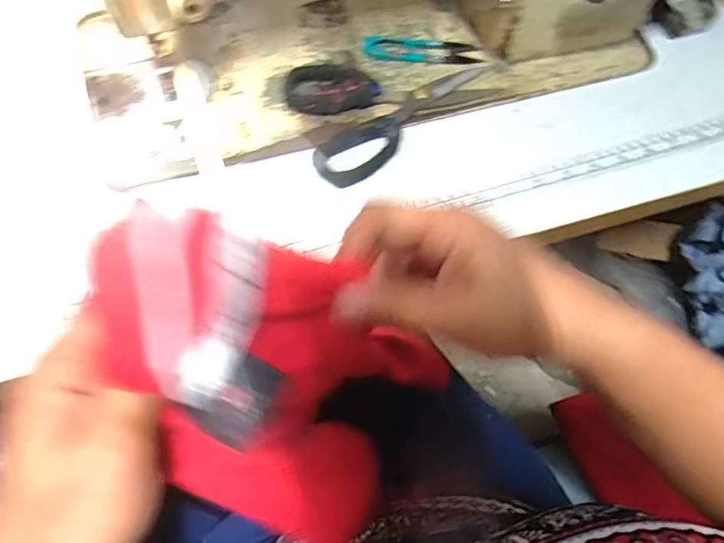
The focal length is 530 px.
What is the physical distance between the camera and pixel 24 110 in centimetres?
40.9

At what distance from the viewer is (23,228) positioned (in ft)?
1.226

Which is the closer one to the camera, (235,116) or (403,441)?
(235,116)

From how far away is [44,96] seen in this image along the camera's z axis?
41.5cm

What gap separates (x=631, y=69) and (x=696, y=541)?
1.245ft

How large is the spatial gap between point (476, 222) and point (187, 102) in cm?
29.0

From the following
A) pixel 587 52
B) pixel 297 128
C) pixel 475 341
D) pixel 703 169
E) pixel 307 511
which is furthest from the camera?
pixel 703 169

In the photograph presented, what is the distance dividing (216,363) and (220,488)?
10.3 cm

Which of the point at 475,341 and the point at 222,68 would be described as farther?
the point at 222,68

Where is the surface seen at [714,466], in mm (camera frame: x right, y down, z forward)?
(177, 98, 268)

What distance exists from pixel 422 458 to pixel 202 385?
857mm

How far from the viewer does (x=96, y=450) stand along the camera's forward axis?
0.600 feet

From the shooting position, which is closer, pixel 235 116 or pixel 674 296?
pixel 235 116

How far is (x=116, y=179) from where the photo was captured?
39.4cm

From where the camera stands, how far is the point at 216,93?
0.428m

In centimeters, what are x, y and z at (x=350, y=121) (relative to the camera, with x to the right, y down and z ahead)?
(-0.9, -11.9, 42.5)

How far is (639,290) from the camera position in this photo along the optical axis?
1.005 m

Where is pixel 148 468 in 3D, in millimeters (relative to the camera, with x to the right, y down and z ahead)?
(-78, 72, 196)

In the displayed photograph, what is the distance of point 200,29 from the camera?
448 mm

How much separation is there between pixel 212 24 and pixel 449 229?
1.080ft

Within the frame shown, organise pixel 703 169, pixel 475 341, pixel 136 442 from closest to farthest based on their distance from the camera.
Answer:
pixel 136 442 < pixel 475 341 < pixel 703 169

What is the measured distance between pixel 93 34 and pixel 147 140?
113 millimetres

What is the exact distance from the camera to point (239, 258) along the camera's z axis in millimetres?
177
